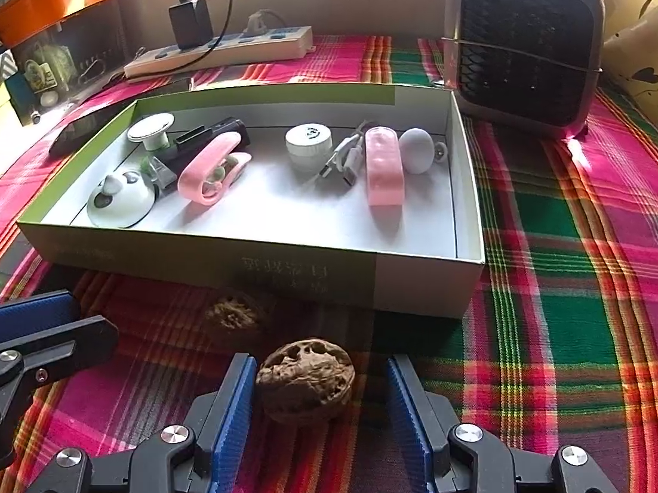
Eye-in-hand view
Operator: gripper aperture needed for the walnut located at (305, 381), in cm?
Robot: approx. 3.1 cm
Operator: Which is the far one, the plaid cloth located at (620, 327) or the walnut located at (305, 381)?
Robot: the plaid cloth
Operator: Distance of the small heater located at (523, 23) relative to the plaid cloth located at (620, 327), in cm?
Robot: approx. 19.3 cm
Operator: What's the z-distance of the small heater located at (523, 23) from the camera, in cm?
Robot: approx. 17.1 cm
